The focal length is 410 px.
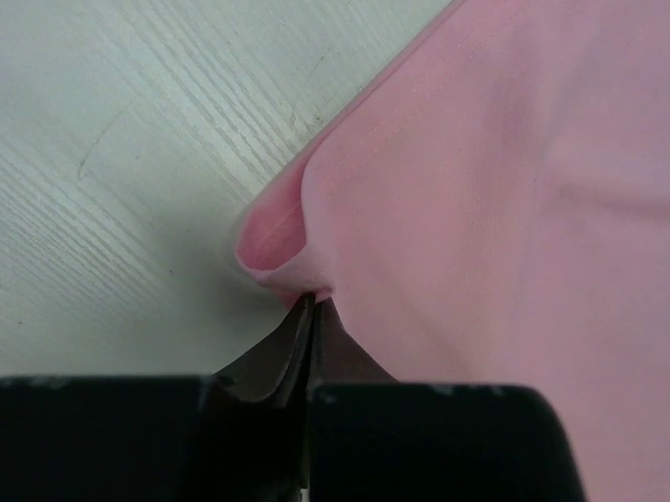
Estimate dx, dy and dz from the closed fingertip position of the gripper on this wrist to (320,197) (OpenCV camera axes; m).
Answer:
(0.001, -0.038, 0.001)

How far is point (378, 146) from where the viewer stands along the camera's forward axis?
0.504 feet

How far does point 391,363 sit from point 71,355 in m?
0.119

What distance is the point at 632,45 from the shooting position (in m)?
0.180

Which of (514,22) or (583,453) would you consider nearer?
(514,22)

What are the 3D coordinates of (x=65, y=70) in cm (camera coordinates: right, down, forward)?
(-7.9, -5.4, 11.9)

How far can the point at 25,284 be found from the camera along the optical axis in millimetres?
126

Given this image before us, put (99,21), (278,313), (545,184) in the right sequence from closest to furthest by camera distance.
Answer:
(99,21) < (278,313) < (545,184)

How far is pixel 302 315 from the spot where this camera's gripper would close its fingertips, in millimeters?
31

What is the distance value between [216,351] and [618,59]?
20.9 centimetres

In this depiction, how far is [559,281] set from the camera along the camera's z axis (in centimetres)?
19.7

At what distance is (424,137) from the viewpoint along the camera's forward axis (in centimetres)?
15.8

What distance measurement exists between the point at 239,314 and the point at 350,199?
5.9 centimetres

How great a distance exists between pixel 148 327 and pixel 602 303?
0.213 m

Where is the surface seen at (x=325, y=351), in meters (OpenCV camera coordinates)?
(-0.002, 0.021, 0.091)

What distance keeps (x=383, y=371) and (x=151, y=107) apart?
108 mm

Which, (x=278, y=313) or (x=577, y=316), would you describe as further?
(x=577, y=316)

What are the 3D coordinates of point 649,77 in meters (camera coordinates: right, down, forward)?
(0.145, -0.082, 0.187)

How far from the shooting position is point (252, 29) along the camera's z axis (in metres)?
0.133

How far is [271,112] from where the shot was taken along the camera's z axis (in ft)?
0.458

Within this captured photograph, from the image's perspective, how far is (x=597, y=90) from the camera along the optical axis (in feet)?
0.585

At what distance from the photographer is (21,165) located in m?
0.120

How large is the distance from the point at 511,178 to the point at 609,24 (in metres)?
0.080

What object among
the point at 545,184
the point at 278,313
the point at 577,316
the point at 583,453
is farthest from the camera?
the point at 583,453

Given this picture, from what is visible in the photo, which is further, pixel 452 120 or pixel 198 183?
pixel 452 120

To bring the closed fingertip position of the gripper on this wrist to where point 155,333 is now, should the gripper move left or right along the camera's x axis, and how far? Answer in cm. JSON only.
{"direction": "left", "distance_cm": 5.6}

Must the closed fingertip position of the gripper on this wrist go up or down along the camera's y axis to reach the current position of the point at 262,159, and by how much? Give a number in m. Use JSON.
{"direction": "up", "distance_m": 0.050}
